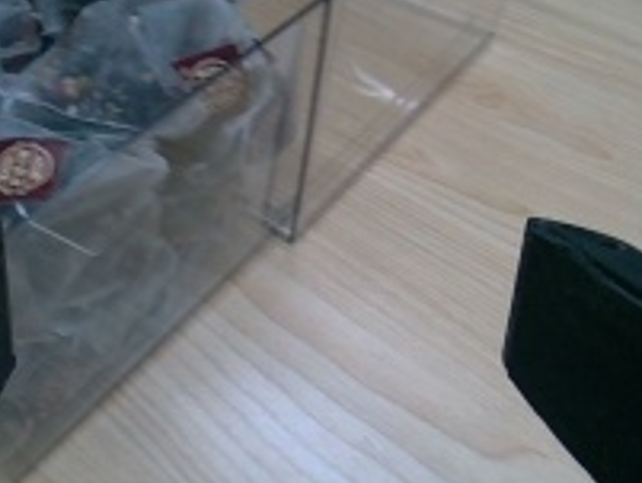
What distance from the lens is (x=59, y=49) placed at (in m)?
0.180

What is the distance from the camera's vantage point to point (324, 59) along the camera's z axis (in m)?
0.214

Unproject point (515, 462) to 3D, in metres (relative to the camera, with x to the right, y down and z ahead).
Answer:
(0.060, 0.070, 0.233)

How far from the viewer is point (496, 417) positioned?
24.2 centimetres

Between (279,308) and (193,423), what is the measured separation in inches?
2.17

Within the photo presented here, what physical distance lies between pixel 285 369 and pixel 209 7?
121 millimetres

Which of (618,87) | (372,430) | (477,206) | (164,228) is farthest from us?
(618,87)

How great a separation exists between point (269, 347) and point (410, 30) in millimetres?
131

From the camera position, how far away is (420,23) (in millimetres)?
277

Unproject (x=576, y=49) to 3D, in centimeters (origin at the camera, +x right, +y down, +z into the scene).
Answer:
(13.3, -10.2, 39.5)

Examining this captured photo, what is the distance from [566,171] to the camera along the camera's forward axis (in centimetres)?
32.9

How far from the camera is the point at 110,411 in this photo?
0.221 meters

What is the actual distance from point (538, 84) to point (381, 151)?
10.2cm

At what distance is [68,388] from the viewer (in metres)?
0.200

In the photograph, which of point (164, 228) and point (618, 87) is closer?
point (164, 228)

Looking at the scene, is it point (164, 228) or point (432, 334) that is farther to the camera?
point (432, 334)

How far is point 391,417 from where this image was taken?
0.237 m
